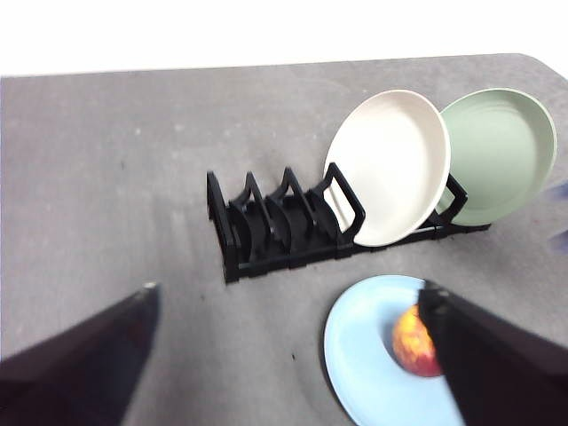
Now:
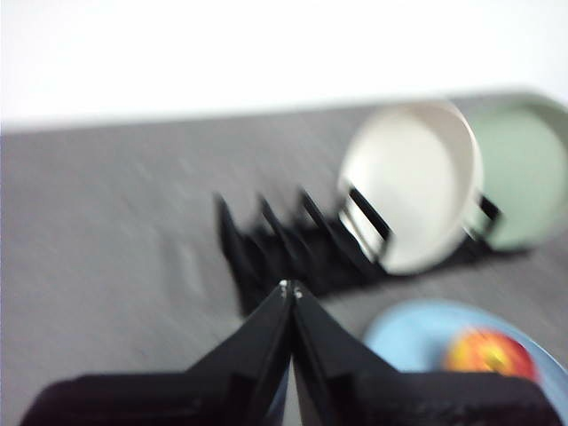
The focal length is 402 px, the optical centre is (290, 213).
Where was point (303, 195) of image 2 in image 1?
[287, 170]
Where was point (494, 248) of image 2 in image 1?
[456, 223]
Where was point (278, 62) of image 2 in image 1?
[272, 16]
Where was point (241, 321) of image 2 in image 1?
[225, 287]
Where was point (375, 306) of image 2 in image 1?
[345, 275]
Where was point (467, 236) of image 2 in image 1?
[433, 211]
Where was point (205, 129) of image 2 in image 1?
[196, 84]
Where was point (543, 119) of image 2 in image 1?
[519, 108]
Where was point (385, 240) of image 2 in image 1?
[360, 219]
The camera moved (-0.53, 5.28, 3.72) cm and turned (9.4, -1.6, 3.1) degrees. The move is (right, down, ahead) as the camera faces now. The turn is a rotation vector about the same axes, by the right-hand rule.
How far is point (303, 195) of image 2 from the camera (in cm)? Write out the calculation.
Match in image 1: (287, 170)
Lens distortion: small
Without the rotation = (287, 170) rotated by (-9.4, 1.6, -3.1) degrees = (298, 236)
Shift in y = 236 - 195 = 41 px
Pixels from centre = 236 - 213 = 23 px
Depth = (focal length * move down - pixels from centre * move ahead) / shift = (402 * 5.28 - 23 * 3.72) / 41 = (2122.56 - 85.56) / 41 = 2037 / 41 = 49.7 cm
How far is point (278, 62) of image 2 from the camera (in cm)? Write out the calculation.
Match in image 1: (272, 16)
Lens distortion: small
Without the rotation = (272, 16) rotated by (-9.4, 1.6, -3.1) degrees = (276, 93)
Shift in y = 93 - 62 = 31 px
Pixels from centre = 93 - 213 = -120 px
Depth = (focal length * move down - pixels from centre * move ahead) / shift = (402 * 5.28 - (-120) * 3.72) / 31 = (2122.56 - (-446.4)) / 31 = 2568.96 / 31 = 82.9 cm
